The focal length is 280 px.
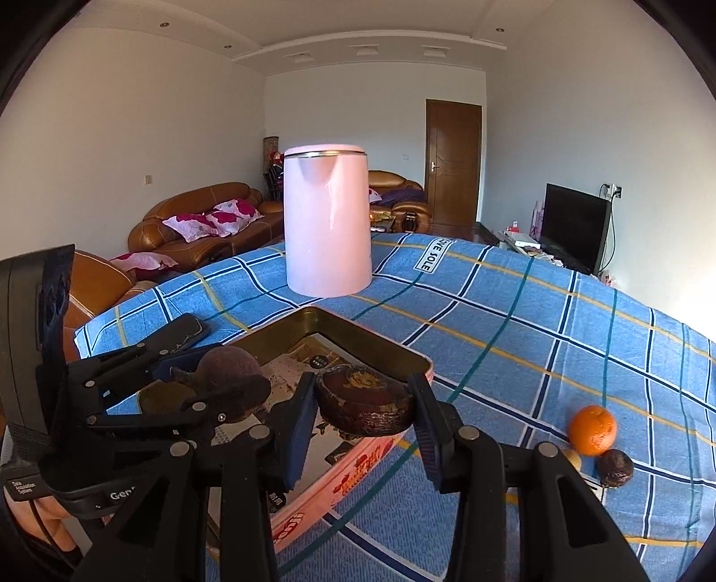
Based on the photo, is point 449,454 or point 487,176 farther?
point 487,176

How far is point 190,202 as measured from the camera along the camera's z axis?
222.0 cm

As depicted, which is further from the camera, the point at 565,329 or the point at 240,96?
the point at 240,96

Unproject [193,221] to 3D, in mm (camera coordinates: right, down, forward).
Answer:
(-1410, -730, 1913)

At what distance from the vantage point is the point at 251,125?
3252 millimetres

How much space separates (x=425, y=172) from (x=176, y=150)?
3.460 meters

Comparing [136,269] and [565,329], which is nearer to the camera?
[565,329]

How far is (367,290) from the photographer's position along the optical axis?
1.360 feet

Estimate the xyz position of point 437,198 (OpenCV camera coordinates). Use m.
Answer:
(1.203, -1.722, 3.977)

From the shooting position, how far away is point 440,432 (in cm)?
7.3

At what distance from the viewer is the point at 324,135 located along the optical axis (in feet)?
11.954

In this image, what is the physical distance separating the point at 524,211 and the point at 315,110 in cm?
335.4

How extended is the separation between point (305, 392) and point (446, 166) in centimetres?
445.1

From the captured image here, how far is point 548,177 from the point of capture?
5.855ft

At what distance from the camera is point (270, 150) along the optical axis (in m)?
3.760

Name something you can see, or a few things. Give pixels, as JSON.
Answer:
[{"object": "dark fruit", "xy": [616, 468]}]

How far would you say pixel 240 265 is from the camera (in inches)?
16.94

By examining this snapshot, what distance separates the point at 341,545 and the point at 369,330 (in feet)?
0.568
